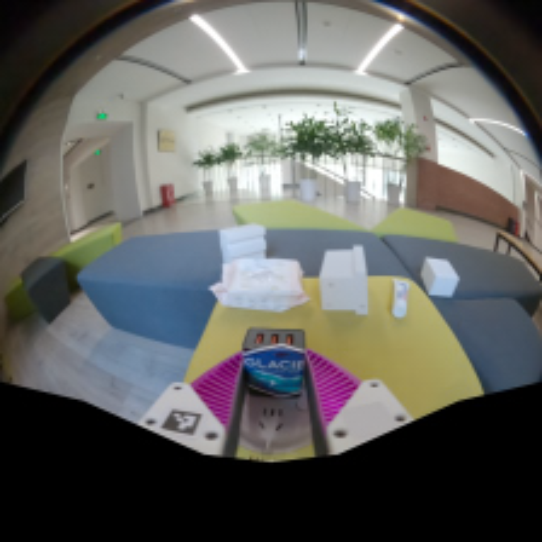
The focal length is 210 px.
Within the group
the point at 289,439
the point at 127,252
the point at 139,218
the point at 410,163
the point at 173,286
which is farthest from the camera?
the point at 139,218

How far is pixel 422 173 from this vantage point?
10.366 ft

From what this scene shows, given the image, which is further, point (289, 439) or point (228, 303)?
point (228, 303)

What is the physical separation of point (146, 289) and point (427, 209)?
4.909 meters

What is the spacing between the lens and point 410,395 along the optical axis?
0.169 metres

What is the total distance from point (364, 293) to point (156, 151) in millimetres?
5597

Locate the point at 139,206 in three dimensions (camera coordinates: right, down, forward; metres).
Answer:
(-2.981, -1.438, 3.932)

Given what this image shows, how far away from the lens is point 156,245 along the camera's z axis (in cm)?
82.2

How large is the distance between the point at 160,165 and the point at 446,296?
572.9 cm

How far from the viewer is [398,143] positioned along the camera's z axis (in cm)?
308.6

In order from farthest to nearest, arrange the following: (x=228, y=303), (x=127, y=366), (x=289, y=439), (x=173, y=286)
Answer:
(x=127, y=366) > (x=173, y=286) > (x=228, y=303) > (x=289, y=439)

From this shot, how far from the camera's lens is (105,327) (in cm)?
85.2

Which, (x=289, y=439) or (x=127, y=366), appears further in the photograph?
(x=127, y=366)

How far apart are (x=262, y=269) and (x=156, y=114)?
5832mm

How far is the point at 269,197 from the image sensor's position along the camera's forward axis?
4.257 m

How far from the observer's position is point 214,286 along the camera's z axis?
339mm

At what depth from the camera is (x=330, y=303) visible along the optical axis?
1.040 feet

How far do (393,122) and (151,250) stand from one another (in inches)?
179.37

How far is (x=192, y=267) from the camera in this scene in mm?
601

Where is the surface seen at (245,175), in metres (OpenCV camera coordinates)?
(-0.728, -2.692, 5.543)

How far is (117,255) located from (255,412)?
3.137 ft

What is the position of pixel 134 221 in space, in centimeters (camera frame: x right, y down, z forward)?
(-296.2, -106.4, 378.3)

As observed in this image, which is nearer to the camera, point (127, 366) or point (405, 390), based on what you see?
point (405, 390)
